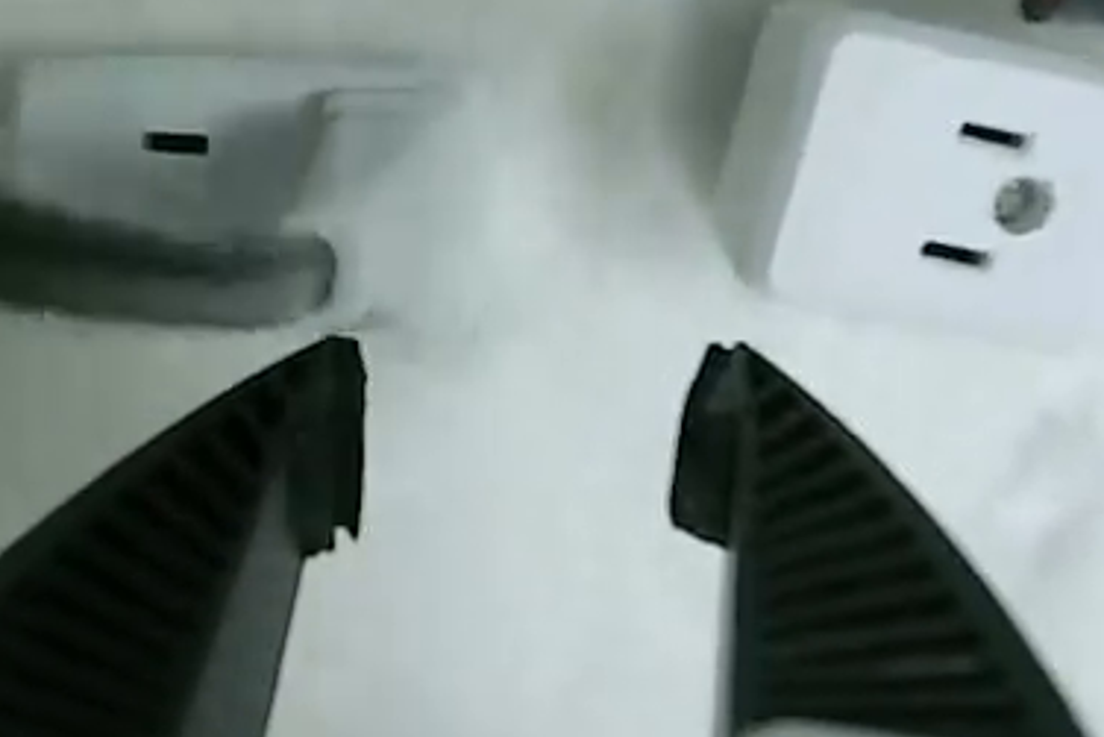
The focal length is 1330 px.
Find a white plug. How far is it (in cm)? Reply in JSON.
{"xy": [932, 177], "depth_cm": 13.8}
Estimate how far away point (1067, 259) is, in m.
0.141
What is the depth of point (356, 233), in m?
0.156
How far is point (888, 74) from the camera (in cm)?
13.6
